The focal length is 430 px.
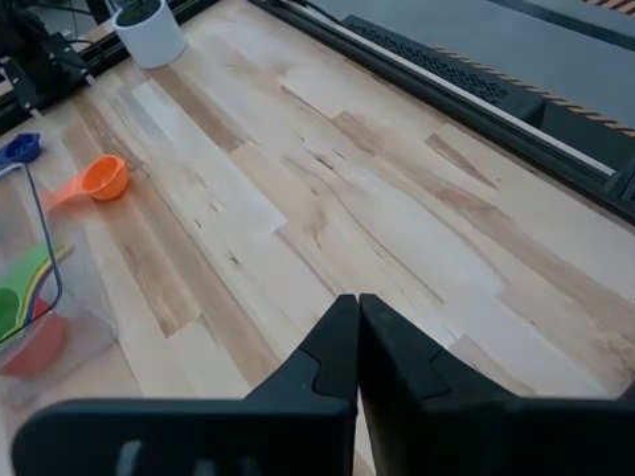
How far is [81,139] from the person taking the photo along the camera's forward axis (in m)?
0.678

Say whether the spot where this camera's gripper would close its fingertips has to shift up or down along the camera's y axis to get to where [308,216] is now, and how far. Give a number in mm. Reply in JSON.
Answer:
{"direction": "up", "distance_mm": 44}

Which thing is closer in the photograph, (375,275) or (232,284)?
(375,275)

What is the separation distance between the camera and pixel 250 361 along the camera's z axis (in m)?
0.404

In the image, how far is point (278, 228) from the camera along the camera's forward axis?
48.5 cm

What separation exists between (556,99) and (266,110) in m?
1.650

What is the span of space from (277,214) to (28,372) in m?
0.298

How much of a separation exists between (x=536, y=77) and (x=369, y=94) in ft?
5.522

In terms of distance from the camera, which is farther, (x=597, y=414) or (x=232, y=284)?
(x=232, y=284)

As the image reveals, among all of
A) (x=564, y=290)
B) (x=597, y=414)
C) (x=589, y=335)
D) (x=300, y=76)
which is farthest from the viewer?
(x=300, y=76)

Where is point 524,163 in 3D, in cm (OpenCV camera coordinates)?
(22.1, -8.0, 45.9)

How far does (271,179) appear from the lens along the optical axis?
0.530 meters

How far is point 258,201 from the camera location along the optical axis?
0.514 metres

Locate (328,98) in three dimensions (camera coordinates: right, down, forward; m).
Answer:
(0.015, -0.191, 0.590)

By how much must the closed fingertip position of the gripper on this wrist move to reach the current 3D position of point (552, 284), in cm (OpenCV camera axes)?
(19.8, 2.2, 27.1)

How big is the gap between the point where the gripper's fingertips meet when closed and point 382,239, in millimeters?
342

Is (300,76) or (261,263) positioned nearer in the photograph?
(261,263)

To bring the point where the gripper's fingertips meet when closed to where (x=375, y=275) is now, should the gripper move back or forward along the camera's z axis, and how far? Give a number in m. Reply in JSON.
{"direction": "forward", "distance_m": 0.316}

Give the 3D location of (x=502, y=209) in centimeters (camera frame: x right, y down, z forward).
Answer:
(18.6, -2.9, 43.3)

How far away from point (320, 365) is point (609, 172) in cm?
45.4

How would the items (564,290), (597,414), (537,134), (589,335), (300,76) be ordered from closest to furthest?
1. (597,414)
2. (589,335)
3. (564,290)
4. (537,134)
5. (300,76)

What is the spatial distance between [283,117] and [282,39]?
0.193 meters

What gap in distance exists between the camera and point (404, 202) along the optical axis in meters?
0.466

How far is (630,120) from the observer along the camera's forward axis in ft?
5.419

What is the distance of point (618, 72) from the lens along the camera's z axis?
1.805 m

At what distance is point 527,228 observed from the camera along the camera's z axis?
416 mm

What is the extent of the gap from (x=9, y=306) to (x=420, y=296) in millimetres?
392
